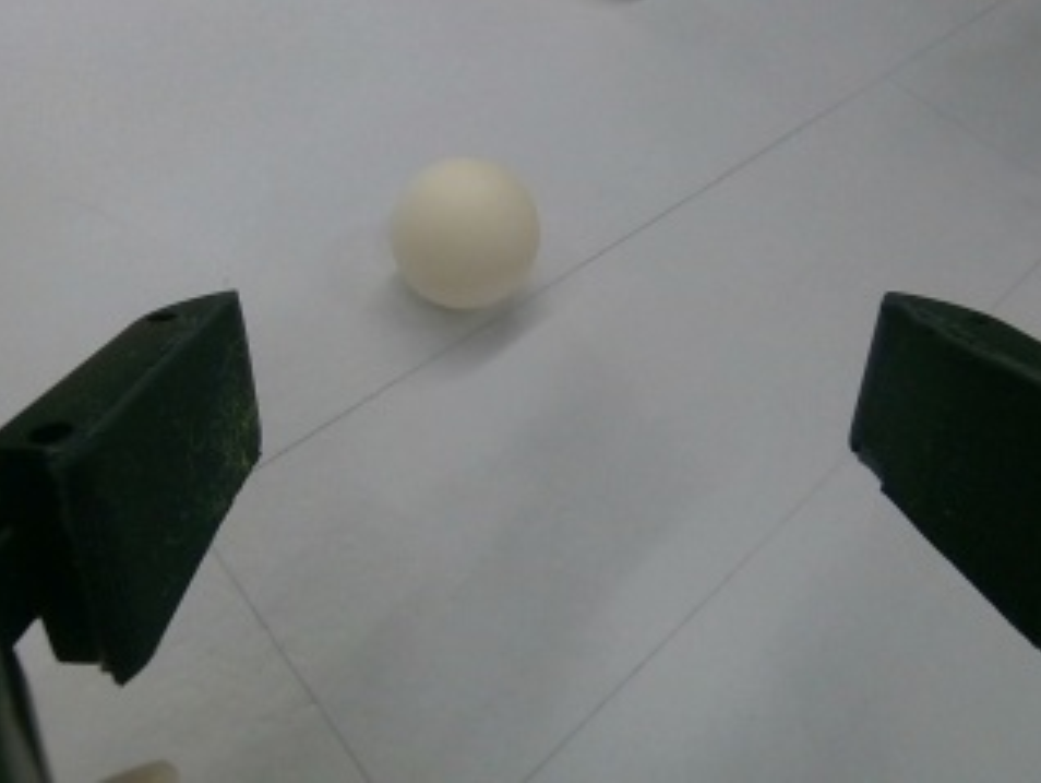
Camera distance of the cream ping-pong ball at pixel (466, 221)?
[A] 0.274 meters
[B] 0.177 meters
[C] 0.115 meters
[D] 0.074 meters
[B]
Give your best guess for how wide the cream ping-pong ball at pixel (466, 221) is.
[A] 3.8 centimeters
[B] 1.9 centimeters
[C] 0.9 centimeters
[A]
